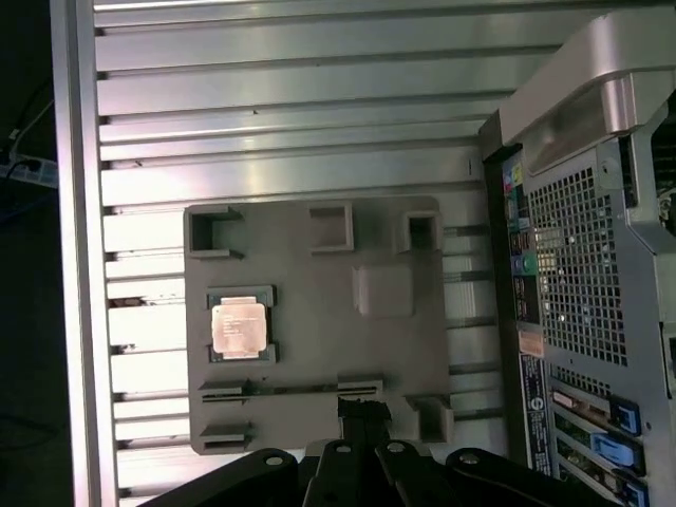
> Camera distance of the cpu at pixel <238, 326>, in millimeters?
334 millimeters
> For my lab report, what is the width of the cpu at pixel <238, 326>, in millimeters?
44 millimeters
